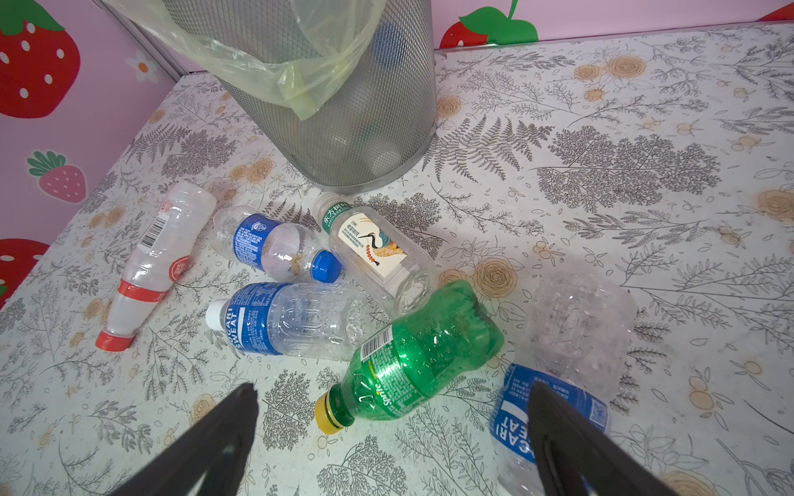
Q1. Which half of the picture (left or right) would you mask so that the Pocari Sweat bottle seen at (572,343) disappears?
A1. right

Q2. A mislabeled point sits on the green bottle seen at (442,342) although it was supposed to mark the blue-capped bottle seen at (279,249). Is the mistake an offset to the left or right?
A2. right

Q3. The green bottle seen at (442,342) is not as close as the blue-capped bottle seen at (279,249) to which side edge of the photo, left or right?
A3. left

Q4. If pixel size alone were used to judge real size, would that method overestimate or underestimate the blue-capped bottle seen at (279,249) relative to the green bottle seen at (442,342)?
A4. underestimate

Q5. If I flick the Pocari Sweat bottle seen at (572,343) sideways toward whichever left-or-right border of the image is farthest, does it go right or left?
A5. left

